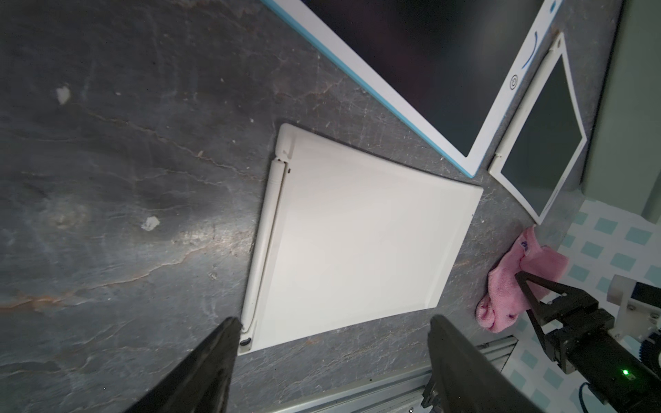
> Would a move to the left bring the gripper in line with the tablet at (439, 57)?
Nope
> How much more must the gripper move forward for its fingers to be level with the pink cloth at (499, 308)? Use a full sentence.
The gripper's remaining advance to be level with the pink cloth at (499, 308) is 189 millimetres.
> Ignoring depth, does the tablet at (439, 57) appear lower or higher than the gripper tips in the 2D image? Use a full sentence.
The tablet at (439, 57) is higher in the 2D image.
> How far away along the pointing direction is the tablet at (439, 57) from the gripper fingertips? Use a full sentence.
Counting only the direction the gripper points, the tablet at (439, 57) is ahead of the jaw tips by 145 millimetres.
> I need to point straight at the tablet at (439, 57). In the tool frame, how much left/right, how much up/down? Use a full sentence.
To center the tablet at (439, 57) on the tool axis, the gripper moves 83 millimetres right and 100 millimetres up.
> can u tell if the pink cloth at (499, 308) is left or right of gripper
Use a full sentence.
To line up with the pink cloth at (499, 308), the gripper must shift right.
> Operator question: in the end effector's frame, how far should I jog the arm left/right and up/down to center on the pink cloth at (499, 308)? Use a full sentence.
The sideways and vertical offset from the gripper's axis to the pink cloth at (499, 308) is 262 millimetres right and 216 millimetres down.
